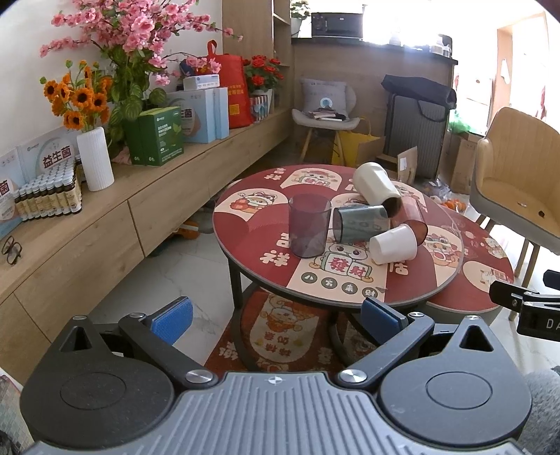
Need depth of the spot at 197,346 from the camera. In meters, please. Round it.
From where the picture was taken, the spot at 197,346 is about 0.76 meters away.
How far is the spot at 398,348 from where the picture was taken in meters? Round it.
Relative to the camera, the spot at 398,348 sits at a depth of 0.07 meters.
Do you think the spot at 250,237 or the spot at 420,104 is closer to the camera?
Looking at the spot at 250,237 and the spot at 420,104, what sits nearer the lens is the spot at 250,237.
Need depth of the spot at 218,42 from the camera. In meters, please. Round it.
Relative to the camera, the spot at 218,42 sits at a depth of 1.36 meters.
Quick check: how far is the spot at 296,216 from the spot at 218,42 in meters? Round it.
The spot at 296,216 and the spot at 218,42 are 1.66 meters apart.
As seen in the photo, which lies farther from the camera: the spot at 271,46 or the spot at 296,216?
Comparing the spot at 296,216 and the spot at 271,46, the more distant object is the spot at 271,46.
